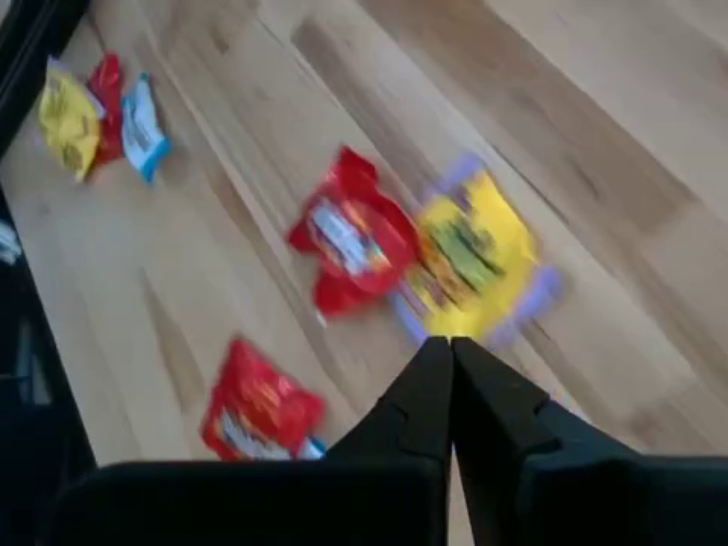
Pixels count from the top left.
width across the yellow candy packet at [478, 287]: 7 cm.
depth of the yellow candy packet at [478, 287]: 22 cm.
